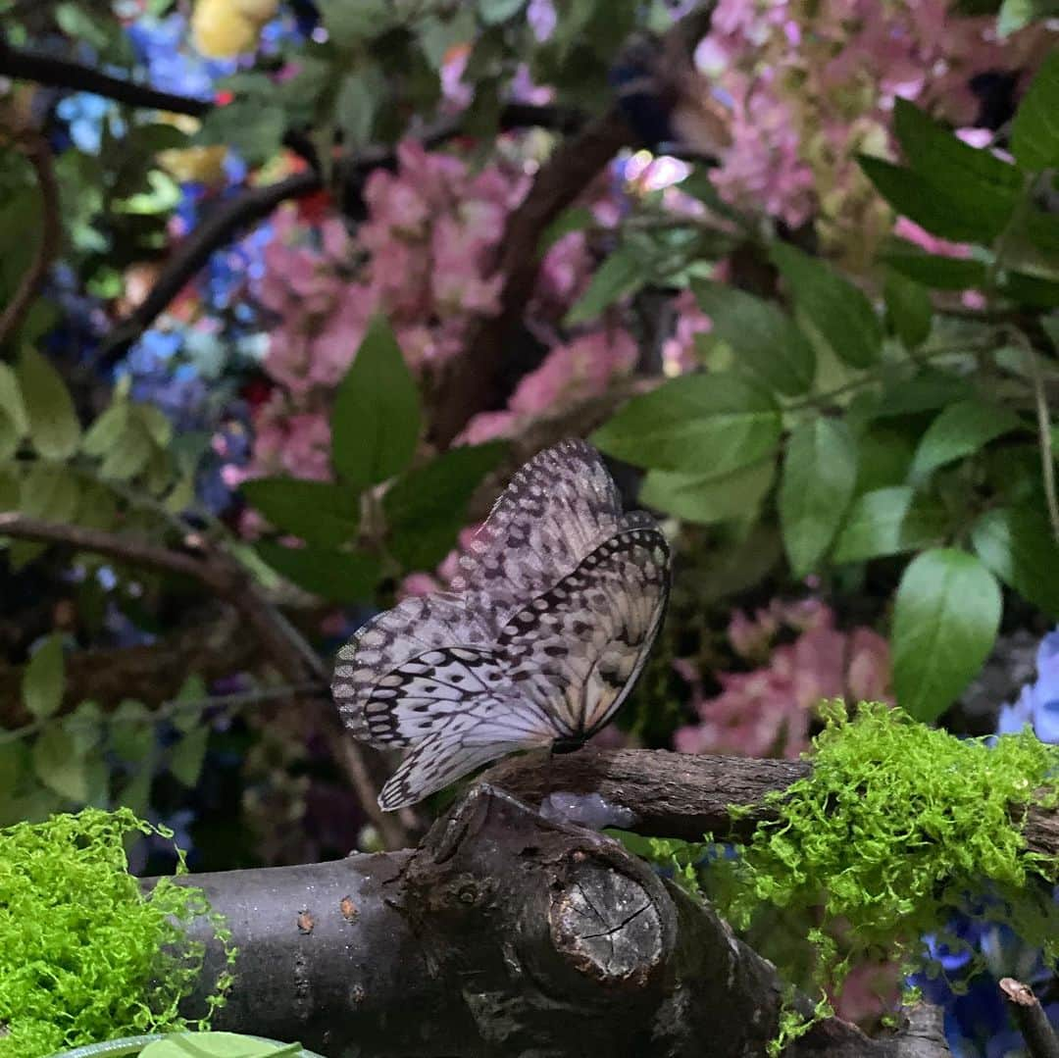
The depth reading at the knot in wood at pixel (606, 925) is 15.3 in.
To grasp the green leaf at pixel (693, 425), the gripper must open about 1.5 in.
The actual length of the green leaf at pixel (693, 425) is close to 2.8 in.
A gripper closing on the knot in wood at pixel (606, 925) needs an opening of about 1.2 in.
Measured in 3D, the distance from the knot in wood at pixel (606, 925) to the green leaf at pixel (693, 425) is 12.0 in.
